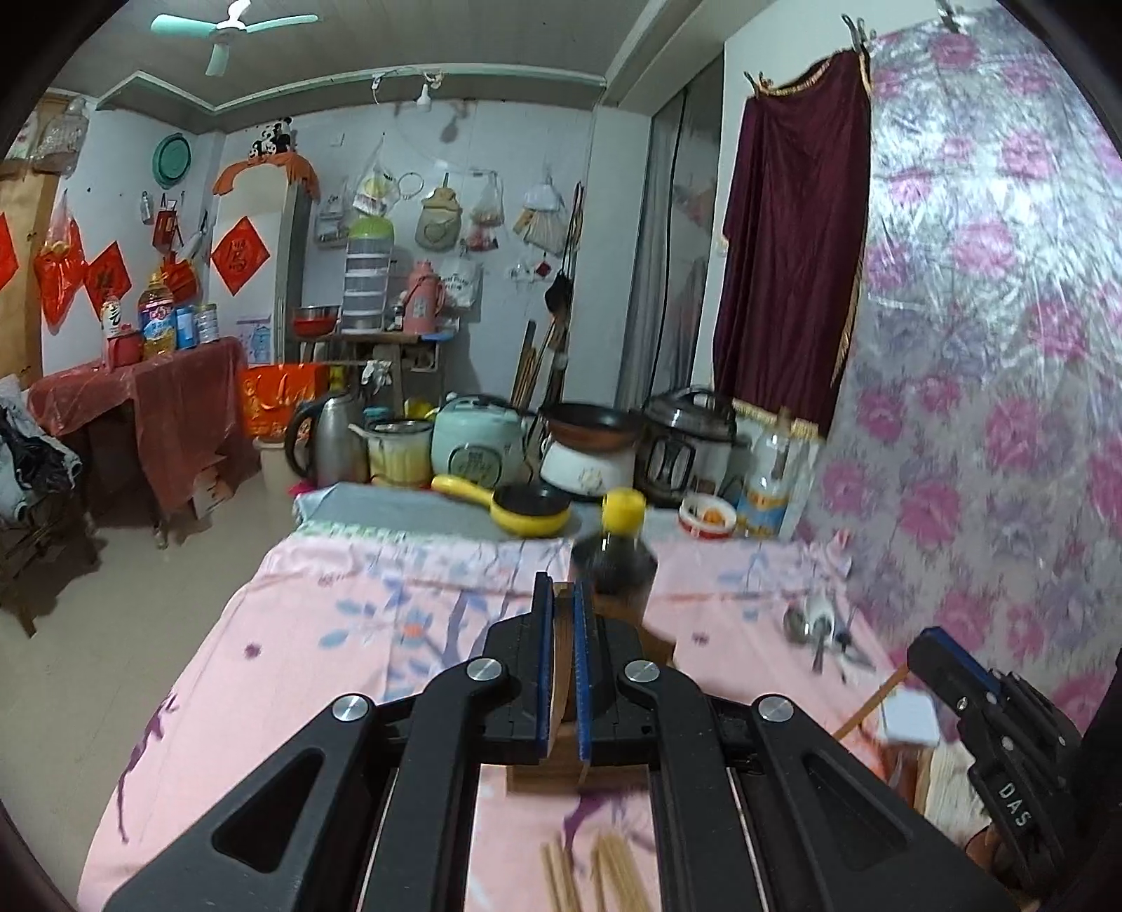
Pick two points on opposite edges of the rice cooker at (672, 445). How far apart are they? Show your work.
Physical size ≈ 22.7 cm
Edge pixels: (639, 440), (730, 454)
Size in the image = √((730 − 639)² + (454 − 440)²) = 92 px
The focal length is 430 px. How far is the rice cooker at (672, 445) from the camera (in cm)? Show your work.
Depth = focal length × physical size ÷ size in the image = 430 × 22.7 ÷ 92 = 106.1 cm
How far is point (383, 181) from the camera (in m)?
1.89
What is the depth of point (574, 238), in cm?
215.0
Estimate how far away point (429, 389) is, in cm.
215.6
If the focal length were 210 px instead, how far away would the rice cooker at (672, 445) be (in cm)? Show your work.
Depth = focal length × physical size ÷ size in the image = 210 × 22.7 ÷ 92 = 51.8 cm
